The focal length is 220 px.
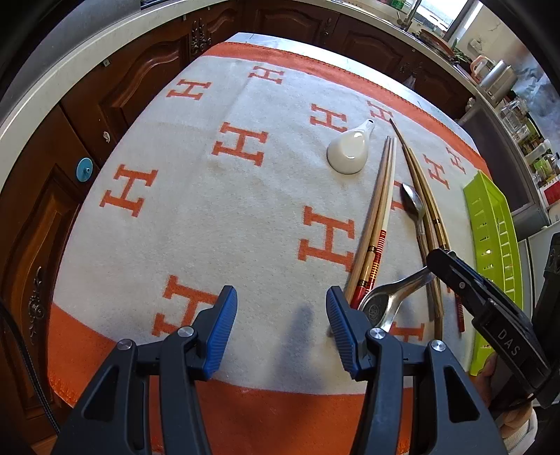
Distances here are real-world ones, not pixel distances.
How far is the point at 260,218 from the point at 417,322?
0.170m

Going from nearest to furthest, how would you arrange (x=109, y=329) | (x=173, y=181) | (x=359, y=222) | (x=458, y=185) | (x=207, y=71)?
(x=109, y=329) < (x=173, y=181) < (x=359, y=222) < (x=207, y=71) < (x=458, y=185)

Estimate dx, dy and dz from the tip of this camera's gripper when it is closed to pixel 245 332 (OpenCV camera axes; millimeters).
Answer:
(-22, 29, 2)

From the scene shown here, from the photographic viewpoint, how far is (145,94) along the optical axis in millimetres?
286

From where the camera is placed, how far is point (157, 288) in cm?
12.9

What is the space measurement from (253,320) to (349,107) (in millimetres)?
274

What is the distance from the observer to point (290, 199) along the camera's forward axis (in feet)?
0.563

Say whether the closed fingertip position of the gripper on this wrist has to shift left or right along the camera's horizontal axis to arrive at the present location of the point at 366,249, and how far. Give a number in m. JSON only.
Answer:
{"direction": "right", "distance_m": 0.072}

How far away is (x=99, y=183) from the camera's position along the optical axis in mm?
143

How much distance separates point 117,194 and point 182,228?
7.4 cm

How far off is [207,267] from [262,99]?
0.638ft

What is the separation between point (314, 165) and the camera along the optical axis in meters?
0.189

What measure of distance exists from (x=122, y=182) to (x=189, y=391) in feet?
0.579

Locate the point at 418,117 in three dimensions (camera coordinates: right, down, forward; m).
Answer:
(0.257, -0.221, 0.289)

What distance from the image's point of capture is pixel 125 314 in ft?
0.385

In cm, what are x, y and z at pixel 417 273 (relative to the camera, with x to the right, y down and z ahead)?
(11.6, 3.0, 15.1)

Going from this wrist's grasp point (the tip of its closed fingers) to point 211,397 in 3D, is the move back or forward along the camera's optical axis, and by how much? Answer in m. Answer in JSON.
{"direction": "back", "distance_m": 0.020}

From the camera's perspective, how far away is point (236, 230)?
0.154 metres

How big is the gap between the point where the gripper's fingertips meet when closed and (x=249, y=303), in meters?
0.023

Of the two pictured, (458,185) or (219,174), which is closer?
(219,174)

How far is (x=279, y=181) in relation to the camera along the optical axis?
176mm

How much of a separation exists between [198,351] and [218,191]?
0.122m

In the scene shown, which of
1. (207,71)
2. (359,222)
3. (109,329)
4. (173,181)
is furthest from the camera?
(207,71)

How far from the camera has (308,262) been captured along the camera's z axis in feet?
0.516

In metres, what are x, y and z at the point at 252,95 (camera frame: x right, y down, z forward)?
(-0.031, -0.167, 0.212)

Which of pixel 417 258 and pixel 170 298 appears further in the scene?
pixel 417 258

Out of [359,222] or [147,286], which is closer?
[147,286]
